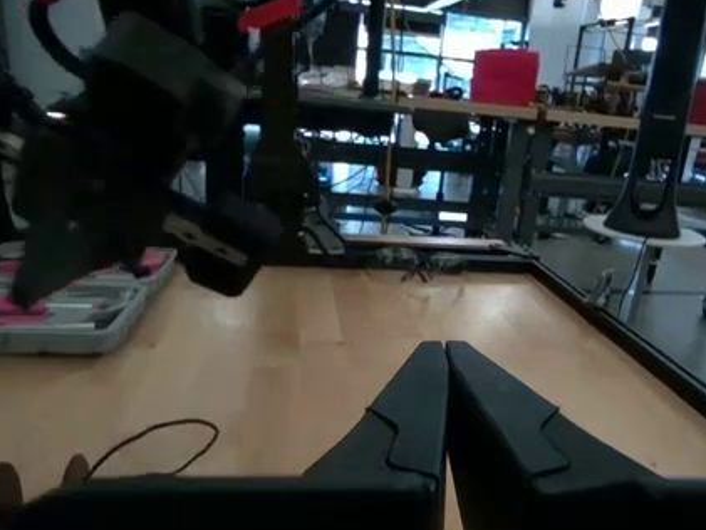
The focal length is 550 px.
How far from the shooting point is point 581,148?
257.3 centimetres

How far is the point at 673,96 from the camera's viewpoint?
1585 millimetres

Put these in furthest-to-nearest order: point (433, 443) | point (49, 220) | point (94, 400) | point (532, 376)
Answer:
point (532, 376) > point (94, 400) > point (49, 220) > point (433, 443)

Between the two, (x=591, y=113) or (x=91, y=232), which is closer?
(x=91, y=232)

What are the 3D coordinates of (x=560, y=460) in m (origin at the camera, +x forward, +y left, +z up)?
(0.059, -0.023, -0.022)

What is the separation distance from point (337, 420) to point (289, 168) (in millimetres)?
372

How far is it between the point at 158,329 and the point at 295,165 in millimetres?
268

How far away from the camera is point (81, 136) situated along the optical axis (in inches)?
10.80

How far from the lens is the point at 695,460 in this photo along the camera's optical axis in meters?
0.393

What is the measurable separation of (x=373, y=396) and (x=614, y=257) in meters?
3.319

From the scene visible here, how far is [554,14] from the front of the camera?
443.8 centimetres

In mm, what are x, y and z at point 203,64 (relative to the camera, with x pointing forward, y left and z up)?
(281, 75, 101)

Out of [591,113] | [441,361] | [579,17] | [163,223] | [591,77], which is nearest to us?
[441,361]

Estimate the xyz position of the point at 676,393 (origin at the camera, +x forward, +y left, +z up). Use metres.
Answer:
(0.486, -0.303, -0.120)

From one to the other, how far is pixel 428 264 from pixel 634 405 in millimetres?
335

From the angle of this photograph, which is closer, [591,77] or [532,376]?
[532,376]

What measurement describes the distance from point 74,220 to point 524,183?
8.134 ft

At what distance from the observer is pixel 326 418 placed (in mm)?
422

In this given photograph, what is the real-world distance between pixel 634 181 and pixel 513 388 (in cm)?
191.9

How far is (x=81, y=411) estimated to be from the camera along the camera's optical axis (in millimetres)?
413

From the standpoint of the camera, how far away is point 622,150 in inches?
97.98

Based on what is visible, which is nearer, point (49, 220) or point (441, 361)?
point (441, 361)

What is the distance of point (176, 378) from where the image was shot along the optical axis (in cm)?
46.5
